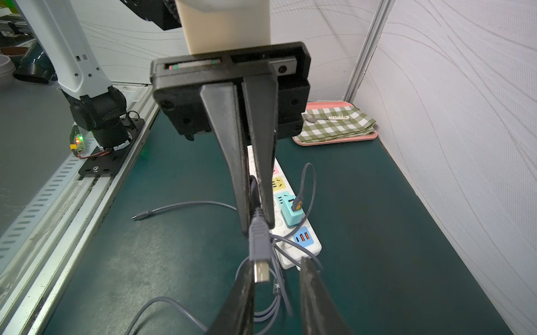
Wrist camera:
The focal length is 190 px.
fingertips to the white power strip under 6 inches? No
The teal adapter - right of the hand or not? Yes
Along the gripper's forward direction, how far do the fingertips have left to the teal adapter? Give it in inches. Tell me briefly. 8.3 inches along the approach axis.
